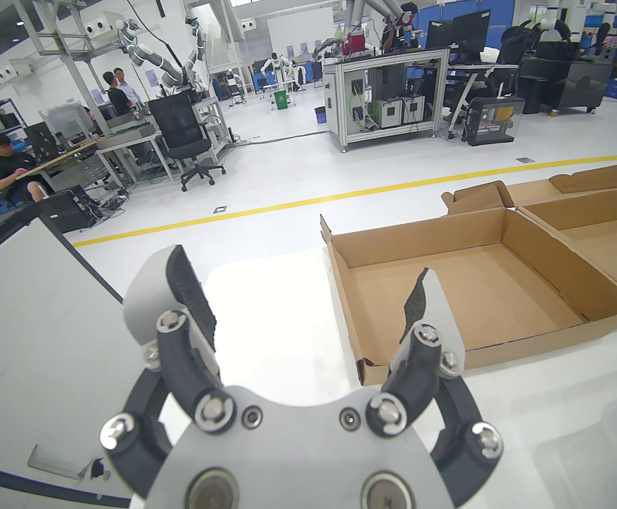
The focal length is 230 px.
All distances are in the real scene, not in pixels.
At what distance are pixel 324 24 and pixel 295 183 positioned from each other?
15.657 ft

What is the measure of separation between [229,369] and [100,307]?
15.15 inches

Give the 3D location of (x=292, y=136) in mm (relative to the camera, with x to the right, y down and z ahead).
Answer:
(-126, -2023, 3810)

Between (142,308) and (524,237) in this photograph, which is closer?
(142,308)

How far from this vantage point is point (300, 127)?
160.08 inches

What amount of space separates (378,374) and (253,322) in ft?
0.69

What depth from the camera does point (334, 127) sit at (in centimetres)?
304.3

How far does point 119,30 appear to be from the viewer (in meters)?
2.70

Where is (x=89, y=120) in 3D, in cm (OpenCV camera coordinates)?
(-329.2, -214.3, 333.7)

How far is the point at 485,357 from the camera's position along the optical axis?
237 mm

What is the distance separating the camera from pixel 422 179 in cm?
213.4

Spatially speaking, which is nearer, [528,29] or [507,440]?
[507,440]

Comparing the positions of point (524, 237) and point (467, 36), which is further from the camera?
point (467, 36)

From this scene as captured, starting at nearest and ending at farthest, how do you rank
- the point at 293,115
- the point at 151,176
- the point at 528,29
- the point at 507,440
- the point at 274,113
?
the point at 507,440 < the point at 528,29 < the point at 151,176 < the point at 293,115 < the point at 274,113

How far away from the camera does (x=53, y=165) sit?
279.1cm

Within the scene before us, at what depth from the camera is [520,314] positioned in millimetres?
296

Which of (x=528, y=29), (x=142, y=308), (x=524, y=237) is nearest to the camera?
(x=142, y=308)

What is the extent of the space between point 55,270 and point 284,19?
6.97 m

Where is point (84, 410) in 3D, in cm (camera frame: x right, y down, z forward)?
(-37.8, 26.8, 36.8)

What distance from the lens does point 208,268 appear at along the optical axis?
5.561 feet

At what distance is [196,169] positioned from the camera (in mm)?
3035

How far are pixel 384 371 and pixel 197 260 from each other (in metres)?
1.81

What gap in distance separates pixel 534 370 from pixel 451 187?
2.14 metres
